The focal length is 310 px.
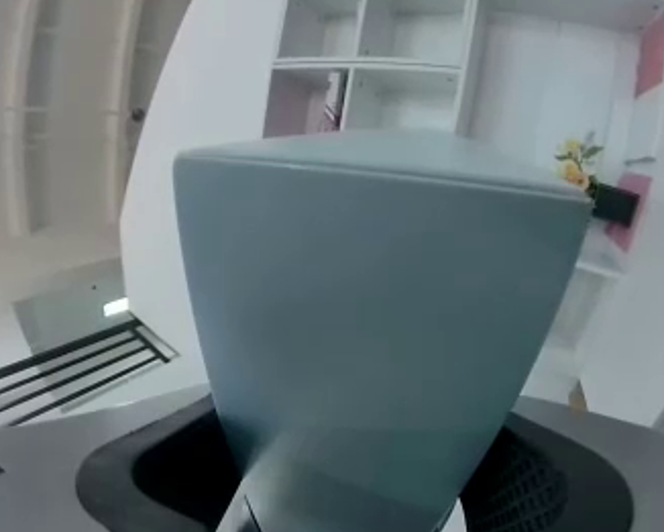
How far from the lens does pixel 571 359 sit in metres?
0.719

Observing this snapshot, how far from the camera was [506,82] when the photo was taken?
0.791m

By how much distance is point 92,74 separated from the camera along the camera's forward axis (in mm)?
3428

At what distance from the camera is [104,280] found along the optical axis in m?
4.186

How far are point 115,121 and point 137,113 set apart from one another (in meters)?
0.373

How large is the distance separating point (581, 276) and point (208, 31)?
6.834 feet

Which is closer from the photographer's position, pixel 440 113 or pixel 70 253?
pixel 440 113

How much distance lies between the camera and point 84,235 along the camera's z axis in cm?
403.7

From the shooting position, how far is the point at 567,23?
24.77 inches

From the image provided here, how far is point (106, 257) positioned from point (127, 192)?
9.176 ft

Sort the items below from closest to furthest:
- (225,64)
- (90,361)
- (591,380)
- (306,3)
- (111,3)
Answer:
1. (591,380)
2. (306,3)
3. (225,64)
4. (90,361)
5. (111,3)

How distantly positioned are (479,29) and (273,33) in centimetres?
92.6

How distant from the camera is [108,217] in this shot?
4307 mm

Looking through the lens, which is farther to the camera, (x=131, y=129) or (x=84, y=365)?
(x=131, y=129)

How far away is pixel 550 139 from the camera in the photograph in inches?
30.33

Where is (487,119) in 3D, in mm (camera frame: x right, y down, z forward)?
(505, -472, 856)

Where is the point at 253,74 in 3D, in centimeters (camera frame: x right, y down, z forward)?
(-38.5, -89.7, 127.8)

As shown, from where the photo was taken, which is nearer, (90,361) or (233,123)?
(233,123)

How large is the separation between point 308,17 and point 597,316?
4.551 ft

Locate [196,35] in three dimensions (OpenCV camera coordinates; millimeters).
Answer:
(-814, -1313, 1436)

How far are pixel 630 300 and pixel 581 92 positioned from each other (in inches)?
25.13

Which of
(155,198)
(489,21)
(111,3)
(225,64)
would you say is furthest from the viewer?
(111,3)

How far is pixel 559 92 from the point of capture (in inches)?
28.20
